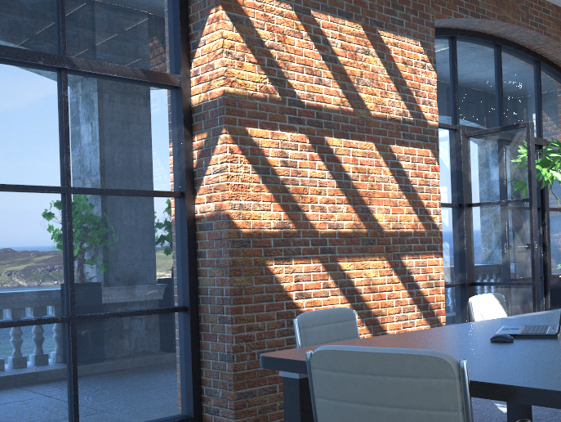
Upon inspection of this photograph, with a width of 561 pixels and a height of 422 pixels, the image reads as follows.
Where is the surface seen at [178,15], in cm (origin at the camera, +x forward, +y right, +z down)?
(540, -74, -141)

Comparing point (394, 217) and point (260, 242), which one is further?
point (394, 217)

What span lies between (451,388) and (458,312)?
5.69 m

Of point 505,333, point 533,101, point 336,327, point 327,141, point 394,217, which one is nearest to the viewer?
point 505,333

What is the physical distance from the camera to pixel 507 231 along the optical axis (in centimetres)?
724

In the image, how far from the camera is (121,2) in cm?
519

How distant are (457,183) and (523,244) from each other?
968 millimetres

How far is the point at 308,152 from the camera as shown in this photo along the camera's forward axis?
558cm

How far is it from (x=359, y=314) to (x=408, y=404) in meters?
3.79

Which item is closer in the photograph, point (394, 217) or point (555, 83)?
point (394, 217)

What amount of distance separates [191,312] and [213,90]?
159 cm

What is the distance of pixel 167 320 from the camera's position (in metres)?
5.22

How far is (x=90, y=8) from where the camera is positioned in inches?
198

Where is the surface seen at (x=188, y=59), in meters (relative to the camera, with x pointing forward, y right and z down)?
(5.41, -0.67, -1.10)

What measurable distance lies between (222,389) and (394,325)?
68.2 inches

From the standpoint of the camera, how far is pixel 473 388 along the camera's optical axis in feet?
6.96

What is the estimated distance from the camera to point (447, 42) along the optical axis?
763 centimetres

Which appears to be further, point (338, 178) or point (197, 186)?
point (338, 178)

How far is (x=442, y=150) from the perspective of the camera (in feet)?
24.5

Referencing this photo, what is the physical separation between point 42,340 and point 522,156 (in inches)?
191

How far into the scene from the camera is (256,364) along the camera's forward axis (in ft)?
16.8

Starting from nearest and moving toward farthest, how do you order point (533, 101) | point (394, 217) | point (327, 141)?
point (327, 141) → point (394, 217) → point (533, 101)

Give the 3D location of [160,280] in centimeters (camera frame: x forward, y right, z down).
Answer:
(521, -86, 50)
